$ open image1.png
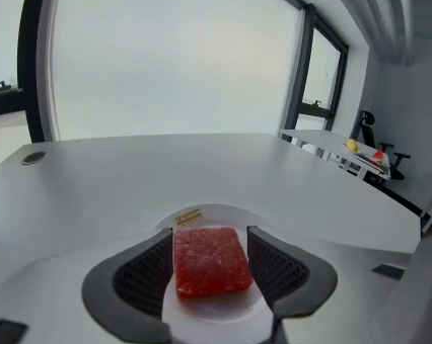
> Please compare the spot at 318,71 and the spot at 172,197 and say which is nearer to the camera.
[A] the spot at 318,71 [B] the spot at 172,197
[B]
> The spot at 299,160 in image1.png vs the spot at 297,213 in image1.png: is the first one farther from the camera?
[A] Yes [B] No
[A]
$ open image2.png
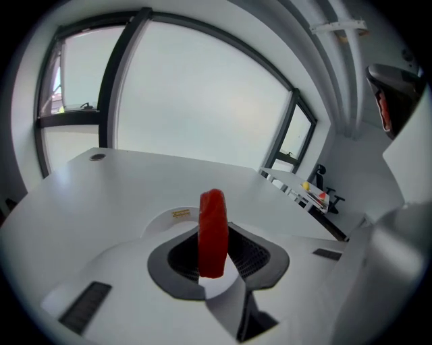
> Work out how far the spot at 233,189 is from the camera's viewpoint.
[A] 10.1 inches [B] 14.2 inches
[B]
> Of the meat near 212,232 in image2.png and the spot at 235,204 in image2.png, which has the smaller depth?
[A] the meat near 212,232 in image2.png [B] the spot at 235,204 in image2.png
[A]
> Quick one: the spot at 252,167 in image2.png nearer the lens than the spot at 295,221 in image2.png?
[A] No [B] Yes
[A]
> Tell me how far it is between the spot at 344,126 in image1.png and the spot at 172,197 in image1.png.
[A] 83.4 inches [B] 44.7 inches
[A]
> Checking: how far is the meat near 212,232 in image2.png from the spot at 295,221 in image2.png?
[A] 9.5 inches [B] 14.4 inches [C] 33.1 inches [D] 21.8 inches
[B]
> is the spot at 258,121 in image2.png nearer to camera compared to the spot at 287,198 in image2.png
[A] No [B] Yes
[A]
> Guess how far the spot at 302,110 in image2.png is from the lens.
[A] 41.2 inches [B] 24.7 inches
[A]
